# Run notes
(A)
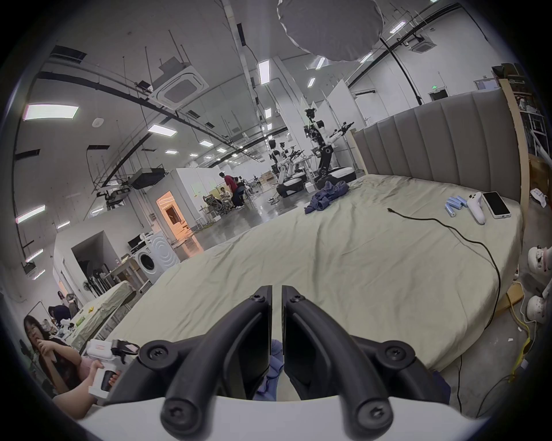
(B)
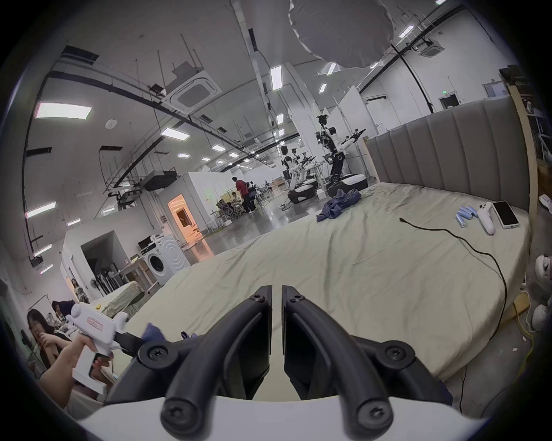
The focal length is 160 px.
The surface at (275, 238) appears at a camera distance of 1.04 meters.
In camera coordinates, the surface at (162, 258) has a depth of 2.48 meters.
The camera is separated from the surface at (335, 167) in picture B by 2.62 meters.
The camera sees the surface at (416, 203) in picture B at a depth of 0.54 meters.
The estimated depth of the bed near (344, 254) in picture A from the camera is 0.46 meters.
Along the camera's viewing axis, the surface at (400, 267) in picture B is 0.34 meters out.
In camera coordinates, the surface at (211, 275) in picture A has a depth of 0.74 meters.
